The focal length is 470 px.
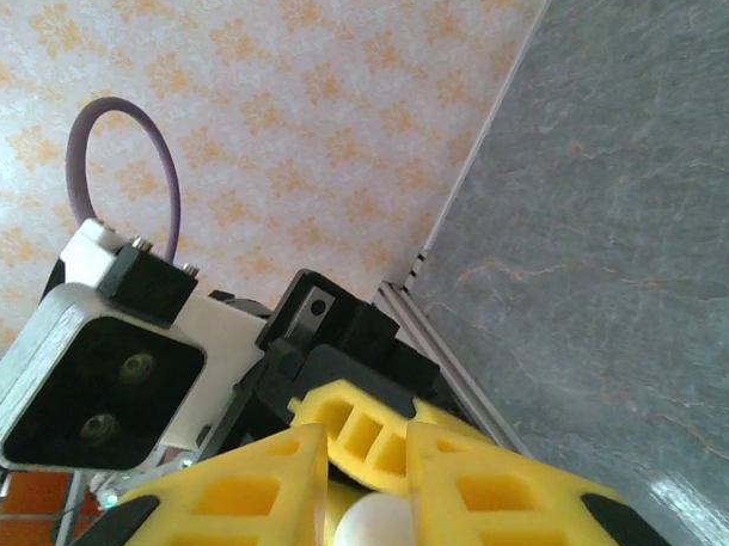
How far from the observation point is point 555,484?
6.6 centimetres

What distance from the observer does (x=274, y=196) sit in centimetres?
69.2

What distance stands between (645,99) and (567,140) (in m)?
0.088

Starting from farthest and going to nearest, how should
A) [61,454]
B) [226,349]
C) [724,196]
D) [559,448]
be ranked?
[559,448]
[724,196]
[226,349]
[61,454]

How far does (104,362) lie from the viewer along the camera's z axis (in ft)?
0.387

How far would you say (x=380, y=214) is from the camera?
2.472ft

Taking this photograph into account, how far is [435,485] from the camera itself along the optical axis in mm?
67

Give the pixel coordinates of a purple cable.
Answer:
(122, 104)

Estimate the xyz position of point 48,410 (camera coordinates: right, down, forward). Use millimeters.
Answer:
(-76, 33, 111)

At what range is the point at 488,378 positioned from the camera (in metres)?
0.520

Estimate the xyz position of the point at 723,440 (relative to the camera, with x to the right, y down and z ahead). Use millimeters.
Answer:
(238, 111, 308)

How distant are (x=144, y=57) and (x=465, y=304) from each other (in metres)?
0.503

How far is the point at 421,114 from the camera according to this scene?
0.701 m

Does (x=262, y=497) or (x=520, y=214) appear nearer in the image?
(x=262, y=497)

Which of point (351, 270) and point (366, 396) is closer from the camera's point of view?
point (366, 396)

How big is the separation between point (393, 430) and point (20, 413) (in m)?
0.088

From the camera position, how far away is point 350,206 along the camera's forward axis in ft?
2.406

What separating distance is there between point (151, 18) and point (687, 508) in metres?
0.709
